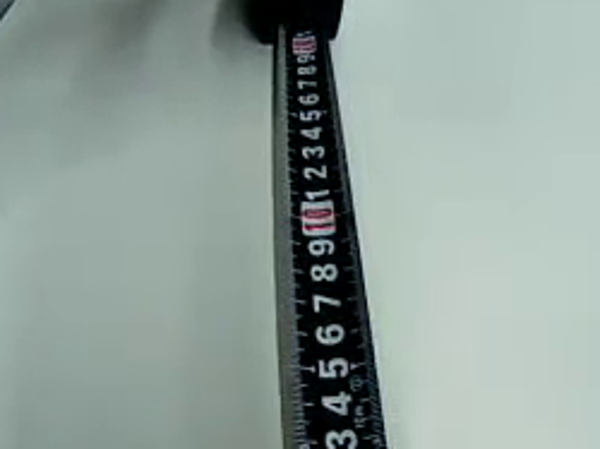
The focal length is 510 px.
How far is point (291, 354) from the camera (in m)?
0.140
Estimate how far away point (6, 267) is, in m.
0.170
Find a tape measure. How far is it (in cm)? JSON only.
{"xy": [337, 442], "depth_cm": 12.3}
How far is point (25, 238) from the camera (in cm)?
17.6
